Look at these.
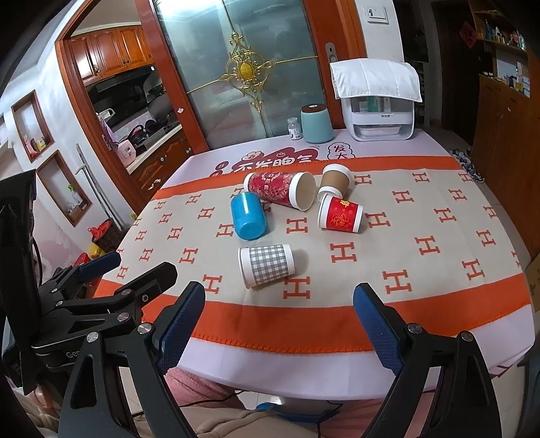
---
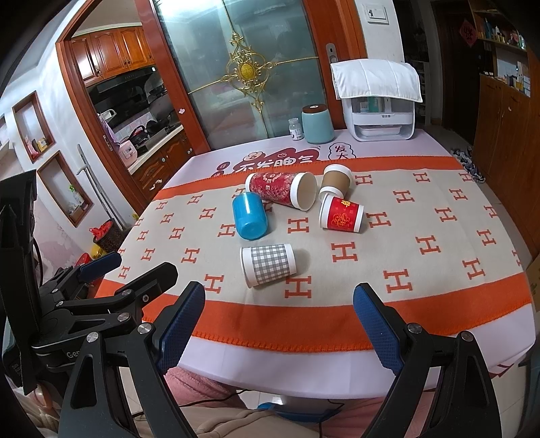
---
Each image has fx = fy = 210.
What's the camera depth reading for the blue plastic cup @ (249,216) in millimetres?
approx. 429 mm
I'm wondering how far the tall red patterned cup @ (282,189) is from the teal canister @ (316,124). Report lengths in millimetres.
approx. 378 mm
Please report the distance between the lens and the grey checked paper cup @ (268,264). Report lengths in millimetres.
approx. 331 mm
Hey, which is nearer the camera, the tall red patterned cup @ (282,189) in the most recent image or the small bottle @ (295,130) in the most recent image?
the tall red patterned cup
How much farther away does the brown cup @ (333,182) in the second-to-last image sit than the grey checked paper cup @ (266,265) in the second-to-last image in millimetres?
approx. 105 mm
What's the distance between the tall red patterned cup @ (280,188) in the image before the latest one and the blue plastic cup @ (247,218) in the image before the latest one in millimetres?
approx. 96 mm
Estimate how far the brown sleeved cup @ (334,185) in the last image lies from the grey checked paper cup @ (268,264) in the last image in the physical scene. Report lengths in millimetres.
approx. 231 mm
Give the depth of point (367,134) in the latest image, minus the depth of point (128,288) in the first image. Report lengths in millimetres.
534 mm
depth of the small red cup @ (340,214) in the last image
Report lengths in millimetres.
approx. 370 mm
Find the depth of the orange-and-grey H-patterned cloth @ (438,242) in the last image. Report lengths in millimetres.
approx. 323 mm
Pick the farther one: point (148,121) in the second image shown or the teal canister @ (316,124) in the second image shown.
point (148,121) in the second image shown
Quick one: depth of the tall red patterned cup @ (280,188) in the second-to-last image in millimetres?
approx. 447 mm
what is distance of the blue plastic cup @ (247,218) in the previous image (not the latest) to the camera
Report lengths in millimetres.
approx. 423 mm
